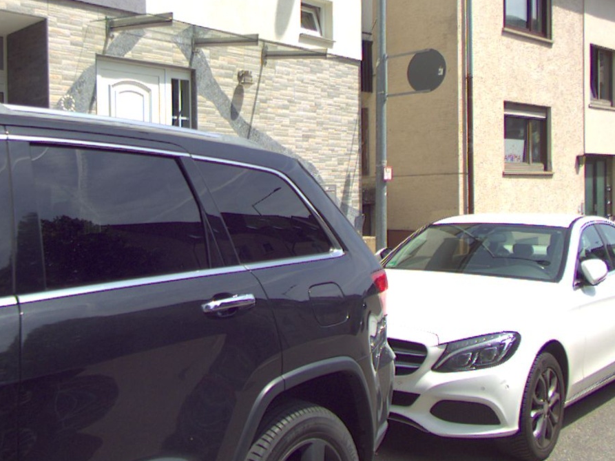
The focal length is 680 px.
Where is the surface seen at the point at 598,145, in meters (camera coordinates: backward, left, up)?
(-17.24, -6.52, 1.90)

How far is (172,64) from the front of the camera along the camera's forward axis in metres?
7.58

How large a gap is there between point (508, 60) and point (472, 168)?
8.32ft

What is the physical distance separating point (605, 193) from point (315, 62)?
37.4 feet

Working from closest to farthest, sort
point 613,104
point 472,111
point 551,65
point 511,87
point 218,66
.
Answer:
point 218,66 → point 472,111 → point 511,87 → point 551,65 → point 613,104

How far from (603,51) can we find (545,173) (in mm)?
5028

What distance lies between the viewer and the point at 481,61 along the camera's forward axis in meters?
13.6

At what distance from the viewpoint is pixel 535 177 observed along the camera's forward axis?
15151 mm

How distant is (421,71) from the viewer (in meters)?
10.2

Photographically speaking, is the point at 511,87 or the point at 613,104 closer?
the point at 511,87

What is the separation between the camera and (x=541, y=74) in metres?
15.3

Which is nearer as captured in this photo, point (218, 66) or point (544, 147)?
point (218, 66)

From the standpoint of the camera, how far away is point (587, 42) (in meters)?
16.8

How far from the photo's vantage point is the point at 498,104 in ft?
46.2

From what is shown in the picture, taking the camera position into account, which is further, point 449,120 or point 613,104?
point 613,104

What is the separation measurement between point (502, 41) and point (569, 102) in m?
3.04

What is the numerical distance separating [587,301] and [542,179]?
10.7m

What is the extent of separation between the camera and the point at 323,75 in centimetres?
978

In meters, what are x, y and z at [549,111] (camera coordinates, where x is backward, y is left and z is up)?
(-15.73, -5.01, 2.44)

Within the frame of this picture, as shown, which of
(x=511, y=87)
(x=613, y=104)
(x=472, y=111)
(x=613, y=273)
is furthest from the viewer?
(x=613, y=104)

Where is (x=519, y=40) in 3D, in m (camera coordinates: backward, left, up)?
(-14.59, -4.11, 3.66)

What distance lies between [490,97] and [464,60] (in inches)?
42.3

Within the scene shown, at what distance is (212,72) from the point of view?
316 inches
